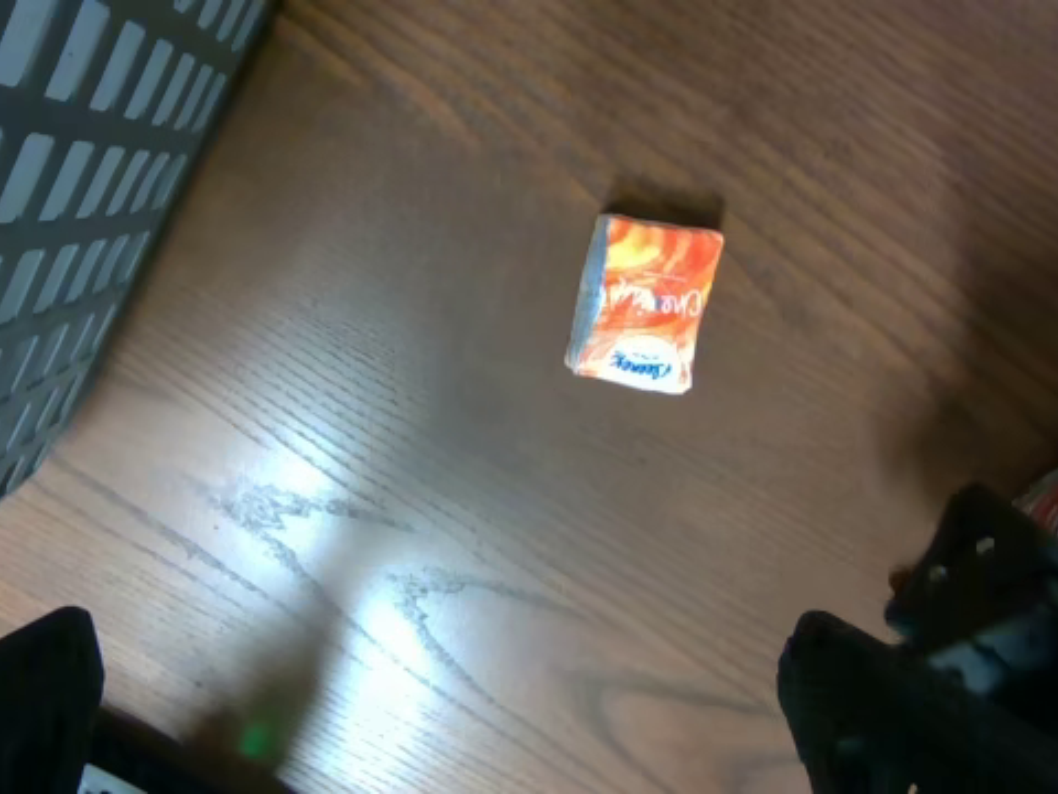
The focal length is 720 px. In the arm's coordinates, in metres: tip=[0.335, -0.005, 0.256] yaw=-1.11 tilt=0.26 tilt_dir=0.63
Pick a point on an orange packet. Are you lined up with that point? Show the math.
Orange packet: pixel (653, 261)
Going straight down, the gripper lands at: (457, 356)
Offset right in the image ≈ 0.086 m
Offset up in the image ≈ 0.048 m
Image right, in the arm's axes = (cos(yaw), sin(yaw)) = (cos(-1.11), sin(-1.11)) = (0.445, -0.896)
Image up, in the arm's axes = (-sin(yaw), cos(yaw)) = (0.896, 0.445)
Move = offset right · image right + offset up · image up = 0.086 · (0.445, -0.896) + 0.048 · (0.896, 0.445) = (0.081, -0.056) m
Target = tip + move = (0.335, -0.005) + (0.081, -0.056) = (0.416, -0.061) m
Length of the move = √(0.081² + (-0.056)²) = 0.098 m
Lined up (within 0.02 m)? 0.098 ≥ 0.02, so no
